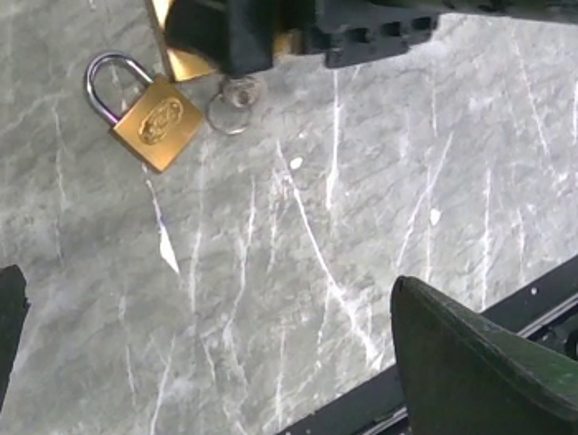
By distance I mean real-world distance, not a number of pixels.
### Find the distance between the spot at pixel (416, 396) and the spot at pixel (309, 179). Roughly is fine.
24 centimetres

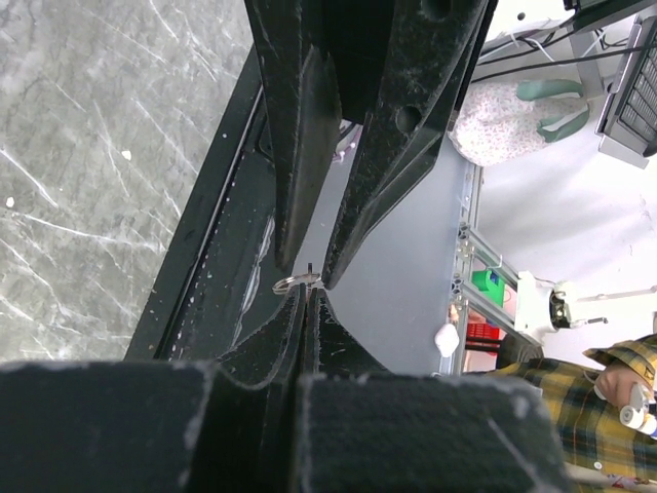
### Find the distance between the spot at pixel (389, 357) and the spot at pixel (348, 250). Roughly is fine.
53 centimetres

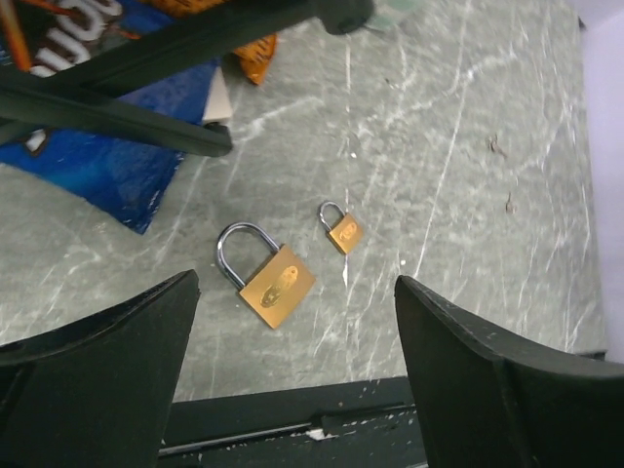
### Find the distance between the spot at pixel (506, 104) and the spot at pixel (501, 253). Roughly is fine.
25 centimetres

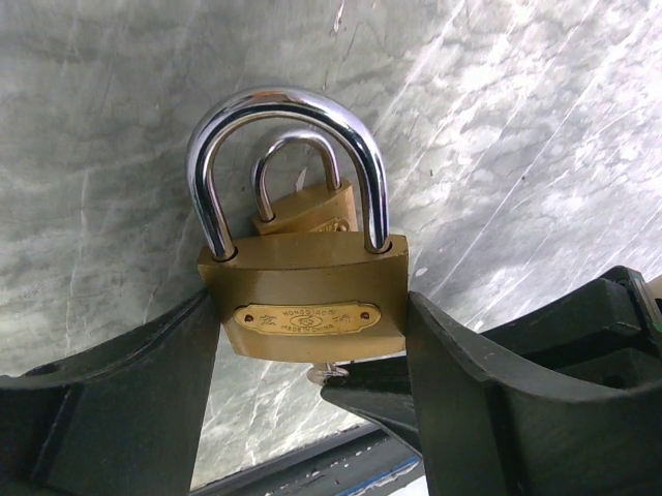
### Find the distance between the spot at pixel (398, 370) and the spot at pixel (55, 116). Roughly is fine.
15 centimetres

